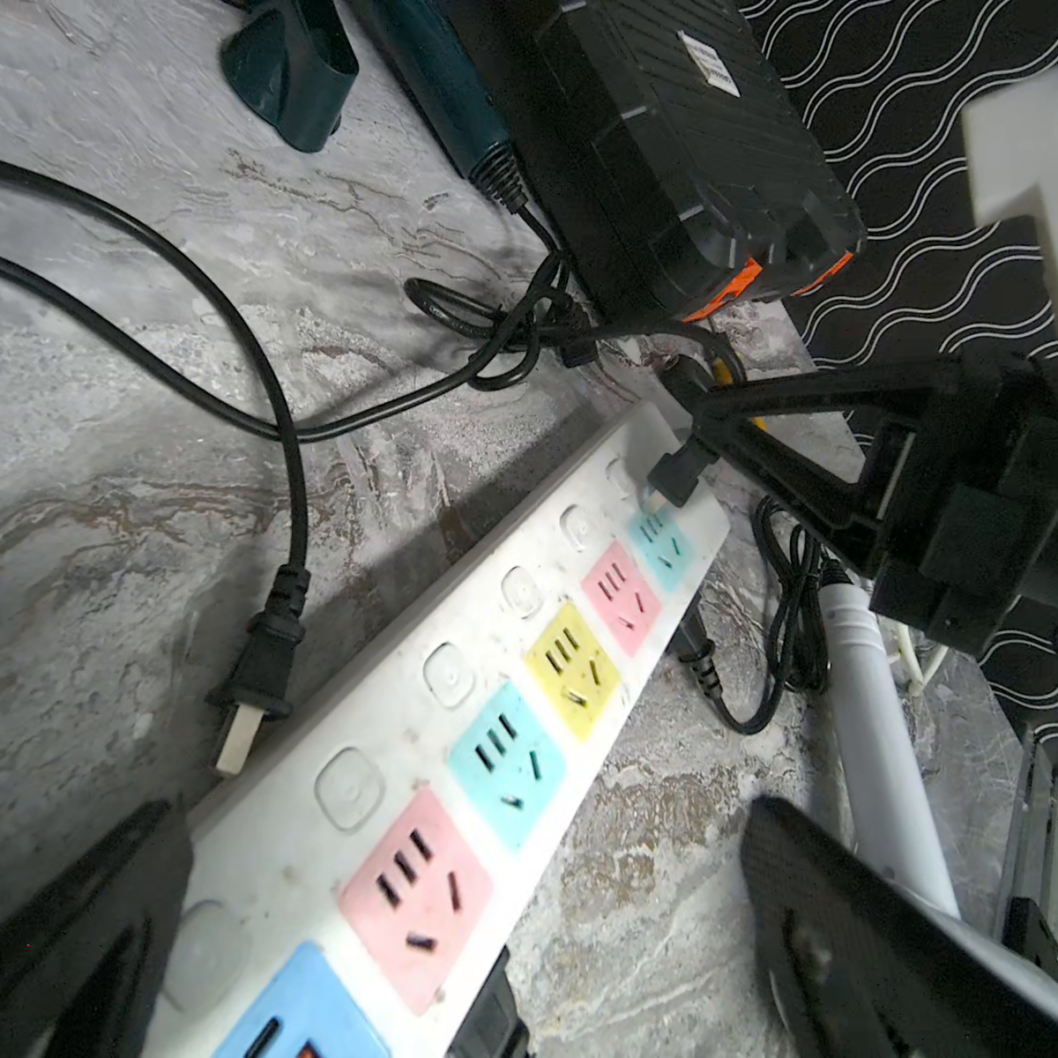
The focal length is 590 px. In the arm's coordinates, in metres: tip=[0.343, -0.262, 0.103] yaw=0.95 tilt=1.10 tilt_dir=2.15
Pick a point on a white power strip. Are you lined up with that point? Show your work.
White power strip: at (373, 850)
Going straight down, the gripper lands at: (330, 841)
Error right in the picture ~ 0.011 m
Error up in the picture ~ -0.002 m
Picture right, in the arm's axes = (cos(yaw), sin(yaw)) = (cos(0.95), sin(0.95)) = (0.582, 0.813)
Picture up, in the arm's axes = (-sin(yaw), cos(yaw)) = (-0.813, 0.582)
Move = error right * picture right + error up * picture up = 0.011 * (0.582, 0.813) + (-0.002) * (-0.813, 0.582) = (0.008, 0.008) m
New position = tip + move = (0.343, -0.262) + (0.008, 0.008) = (0.351, -0.254) m
Length of the move = sqrt(0.008**2 + 0.008**2) = 0.011 m
Lined up (within 0.02 m)? 0.011 < 0.02, so yes
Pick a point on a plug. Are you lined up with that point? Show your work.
Plug: at (256, 689)
Going straight down, the gripper lands at: (330, 841)
Error right in the picture ~ -0.018 m
Error up in the picture ~ 0.032 m
Picture right, in the arm's axes = (cos(yaw), sin(yaw)) = (cos(0.95), sin(0.95)) = (0.582, 0.813)
Picture up, in the arm's axes = (-sin(yaw), cos(yaw)) = (-0.813, 0.582)
Move = error right * picture right + error up * picture up = -0.018 * (0.582, 0.813) + 0.032 * (-0.813, 0.582) = (-0.036, 0.004) m
New position = tip + move = (0.343, -0.262) + (-0.036, 0.004) = (0.307, -0.258) m
Length of the move = sqrt((-0.036)**2 + 0.004**2) = 0.036 m
Lined up (within 0.02 m)? 0.036 >= 0.02, so no
